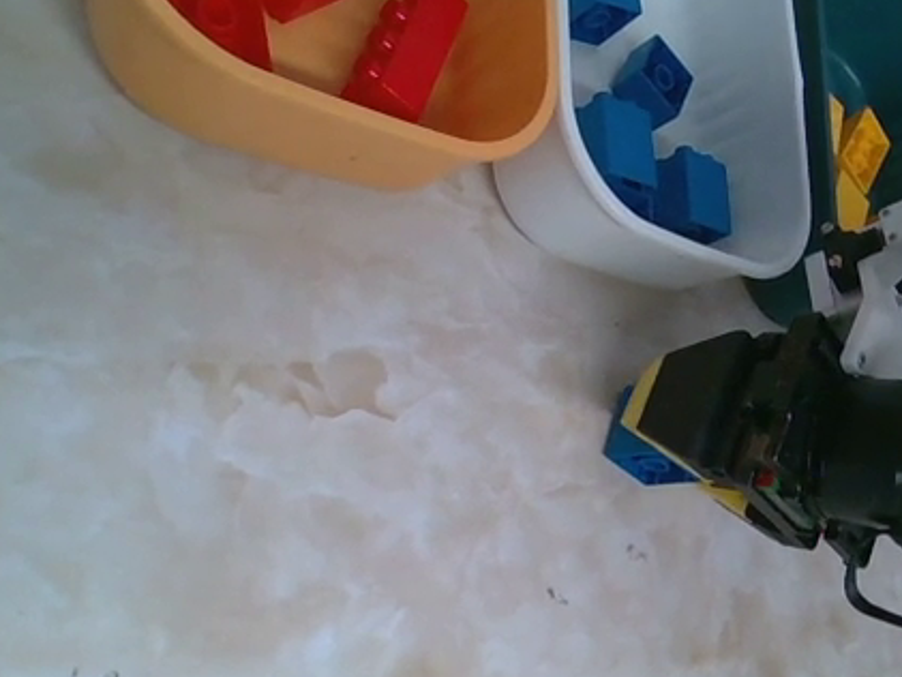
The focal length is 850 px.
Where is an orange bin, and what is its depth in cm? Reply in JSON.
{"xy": [286, 116], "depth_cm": 26.2}
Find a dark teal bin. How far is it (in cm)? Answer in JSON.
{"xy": [870, 37], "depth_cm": 56.0}
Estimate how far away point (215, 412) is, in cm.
28.6
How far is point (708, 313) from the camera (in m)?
0.459
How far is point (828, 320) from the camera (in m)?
0.312
